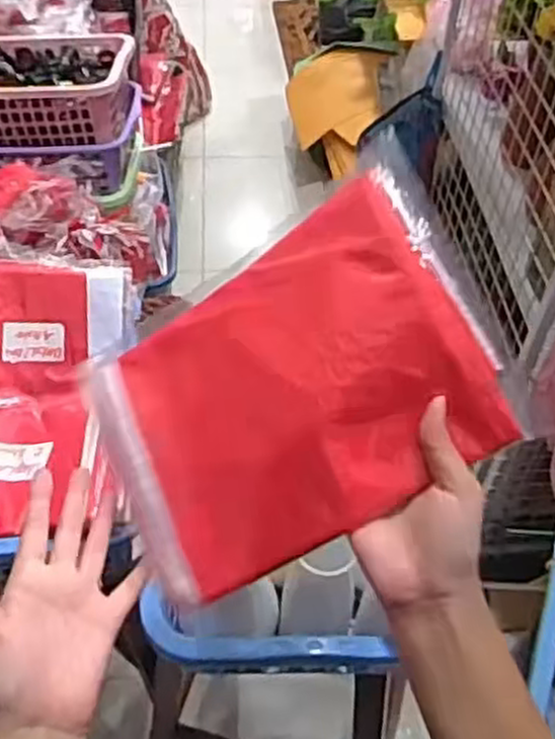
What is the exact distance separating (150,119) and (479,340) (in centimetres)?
208.3

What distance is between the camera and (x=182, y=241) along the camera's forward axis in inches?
103.02

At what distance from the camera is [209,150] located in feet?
9.23

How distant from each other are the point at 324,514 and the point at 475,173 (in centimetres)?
124.8

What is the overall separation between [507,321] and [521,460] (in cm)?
26.2

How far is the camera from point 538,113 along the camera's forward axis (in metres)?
1.22

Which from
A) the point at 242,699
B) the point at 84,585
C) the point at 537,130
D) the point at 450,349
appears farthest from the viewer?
the point at 242,699

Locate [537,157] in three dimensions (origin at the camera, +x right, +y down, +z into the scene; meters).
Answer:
(0.425, -0.347, 1.230)

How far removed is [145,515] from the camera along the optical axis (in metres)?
0.50

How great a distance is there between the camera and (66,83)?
1.50 metres

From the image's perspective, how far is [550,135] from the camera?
118.7 cm

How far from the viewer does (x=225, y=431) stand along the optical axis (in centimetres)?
47.8

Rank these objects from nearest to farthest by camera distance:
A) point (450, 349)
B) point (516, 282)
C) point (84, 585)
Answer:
point (450, 349) < point (84, 585) < point (516, 282)

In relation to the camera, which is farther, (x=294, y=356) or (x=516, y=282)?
(x=516, y=282)

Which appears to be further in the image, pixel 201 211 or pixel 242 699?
pixel 201 211

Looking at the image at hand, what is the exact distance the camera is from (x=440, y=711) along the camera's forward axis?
0.42 meters

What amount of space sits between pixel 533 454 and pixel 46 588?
3.648 feet

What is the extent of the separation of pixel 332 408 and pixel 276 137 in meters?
2.57

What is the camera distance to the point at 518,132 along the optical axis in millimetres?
1299

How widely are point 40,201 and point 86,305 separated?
45.8 cm

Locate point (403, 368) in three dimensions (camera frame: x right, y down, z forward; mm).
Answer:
(72, 0, 428)

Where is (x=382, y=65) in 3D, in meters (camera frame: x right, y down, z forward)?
(0.327, -0.949, 2.349)

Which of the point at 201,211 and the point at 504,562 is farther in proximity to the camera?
the point at 201,211
